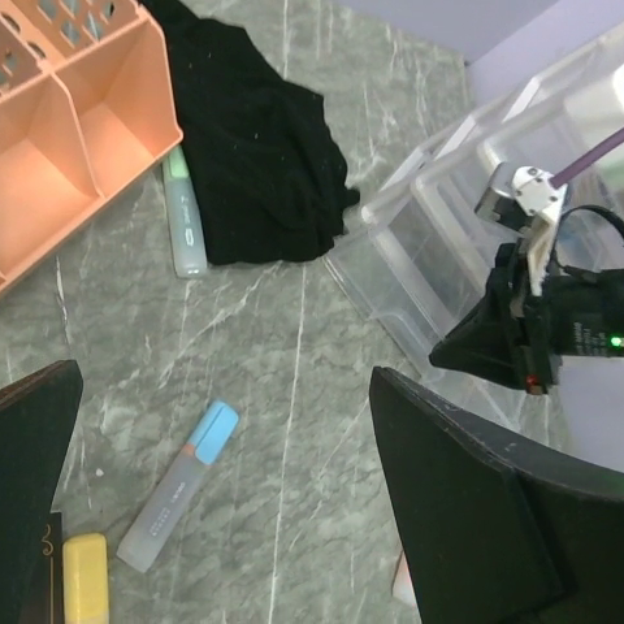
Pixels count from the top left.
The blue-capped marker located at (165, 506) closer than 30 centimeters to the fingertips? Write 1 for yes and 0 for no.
1
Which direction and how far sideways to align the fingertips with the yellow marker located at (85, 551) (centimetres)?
left 8.2
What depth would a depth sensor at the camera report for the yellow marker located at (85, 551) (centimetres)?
28.1
